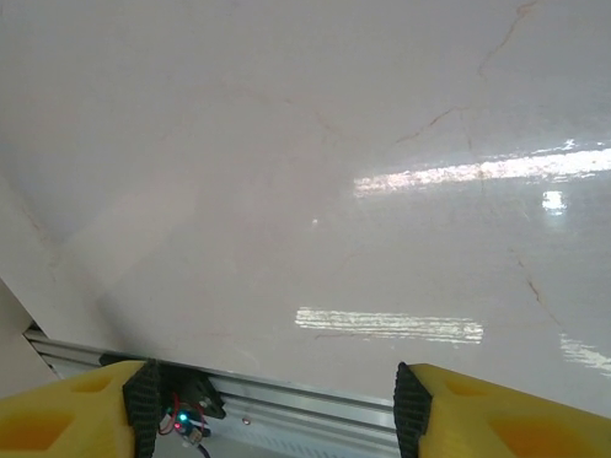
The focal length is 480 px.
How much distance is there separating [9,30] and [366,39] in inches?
10.90

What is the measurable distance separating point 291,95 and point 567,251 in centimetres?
16.1

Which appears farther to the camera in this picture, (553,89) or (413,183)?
(413,183)

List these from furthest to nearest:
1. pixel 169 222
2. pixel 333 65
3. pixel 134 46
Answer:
1. pixel 169 222
2. pixel 134 46
3. pixel 333 65

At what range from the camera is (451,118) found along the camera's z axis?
0.761 ft

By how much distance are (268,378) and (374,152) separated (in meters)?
0.282

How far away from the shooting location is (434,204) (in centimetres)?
26.5

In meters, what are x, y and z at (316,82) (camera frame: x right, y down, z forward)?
(0.006, -0.077, 0.251)

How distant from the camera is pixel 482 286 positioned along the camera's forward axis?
0.933 ft

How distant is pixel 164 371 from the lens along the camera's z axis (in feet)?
1.839

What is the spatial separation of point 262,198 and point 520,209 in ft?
0.509

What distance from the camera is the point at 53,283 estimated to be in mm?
573

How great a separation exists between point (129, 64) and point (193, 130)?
0.059 metres

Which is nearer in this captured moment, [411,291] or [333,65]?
[333,65]

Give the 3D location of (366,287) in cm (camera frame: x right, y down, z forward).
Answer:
(4.0, 3.9, 32.8)

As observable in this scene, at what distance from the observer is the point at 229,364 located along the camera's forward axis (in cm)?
48.4

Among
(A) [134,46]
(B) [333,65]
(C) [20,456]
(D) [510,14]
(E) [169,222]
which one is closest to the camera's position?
(C) [20,456]

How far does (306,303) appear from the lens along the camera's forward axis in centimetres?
36.8

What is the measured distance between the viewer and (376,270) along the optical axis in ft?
1.030

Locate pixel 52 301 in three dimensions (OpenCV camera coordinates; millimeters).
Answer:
(-331, 95, 611)

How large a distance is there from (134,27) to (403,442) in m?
0.278

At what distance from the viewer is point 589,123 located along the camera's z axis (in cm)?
20.8

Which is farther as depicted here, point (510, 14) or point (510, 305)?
point (510, 305)
